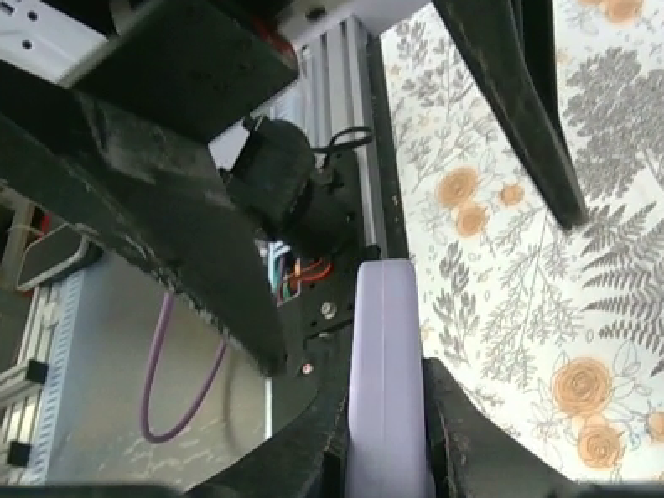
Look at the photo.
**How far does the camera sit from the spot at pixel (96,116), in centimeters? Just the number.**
17.1

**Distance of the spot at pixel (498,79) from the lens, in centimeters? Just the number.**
12.8

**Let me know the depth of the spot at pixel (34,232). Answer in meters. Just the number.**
2.690

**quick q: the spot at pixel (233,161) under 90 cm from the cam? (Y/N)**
Y.

